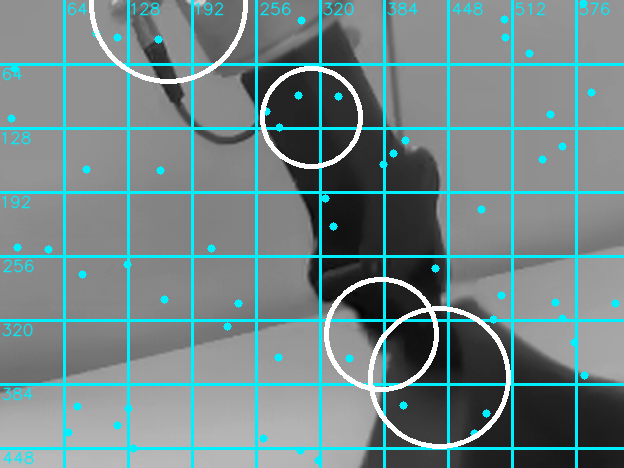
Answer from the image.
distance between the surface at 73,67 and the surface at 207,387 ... 19.6 cm
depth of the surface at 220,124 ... 79.4 cm
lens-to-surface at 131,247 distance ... 81.4 cm
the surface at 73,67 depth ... 76.2 cm
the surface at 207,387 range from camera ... 78.8 cm
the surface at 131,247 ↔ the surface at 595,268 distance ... 28.0 cm
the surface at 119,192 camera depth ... 79.8 cm
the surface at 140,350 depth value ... 84.3 cm
